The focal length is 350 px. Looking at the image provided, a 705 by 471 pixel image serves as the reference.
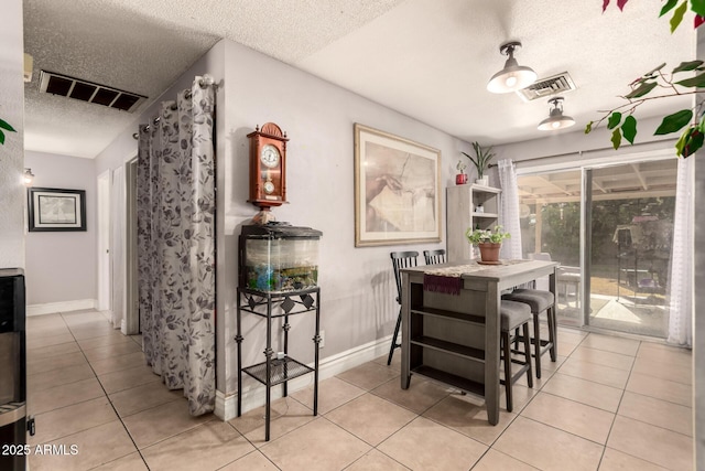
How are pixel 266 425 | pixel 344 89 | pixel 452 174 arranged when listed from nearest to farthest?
pixel 266 425 → pixel 344 89 → pixel 452 174

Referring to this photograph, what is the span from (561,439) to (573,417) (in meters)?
0.32

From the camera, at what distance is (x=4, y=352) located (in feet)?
3.93

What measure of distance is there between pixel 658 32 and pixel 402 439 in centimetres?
293

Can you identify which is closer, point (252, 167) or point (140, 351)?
point (252, 167)

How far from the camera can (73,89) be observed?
2.97 m

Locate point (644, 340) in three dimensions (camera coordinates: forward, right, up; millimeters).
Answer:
(3801, 3215, -1150)

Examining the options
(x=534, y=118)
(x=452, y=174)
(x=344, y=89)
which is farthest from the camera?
(x=452, y=174)

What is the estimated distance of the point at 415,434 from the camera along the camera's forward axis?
2070mm

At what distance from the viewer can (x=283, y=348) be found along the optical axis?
2574 millimetres

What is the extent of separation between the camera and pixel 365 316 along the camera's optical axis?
3.19 m

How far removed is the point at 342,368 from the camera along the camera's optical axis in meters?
2.95

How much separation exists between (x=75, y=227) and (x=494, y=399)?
6064 mm

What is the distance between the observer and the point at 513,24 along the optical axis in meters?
2.12

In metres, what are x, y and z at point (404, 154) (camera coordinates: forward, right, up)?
(3.62, 0.55, 0.84)

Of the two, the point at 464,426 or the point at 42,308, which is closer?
the point at 464,426

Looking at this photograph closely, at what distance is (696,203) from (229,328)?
228 centimetres

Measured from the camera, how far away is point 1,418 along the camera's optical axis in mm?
1109

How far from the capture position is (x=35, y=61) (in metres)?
2.50

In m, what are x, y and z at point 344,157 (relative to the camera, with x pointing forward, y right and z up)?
(3.00, -0.07, 0.68)

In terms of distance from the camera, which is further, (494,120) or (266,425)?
(494,120)

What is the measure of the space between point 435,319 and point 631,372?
183cm

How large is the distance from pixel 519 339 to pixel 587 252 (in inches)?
82.8
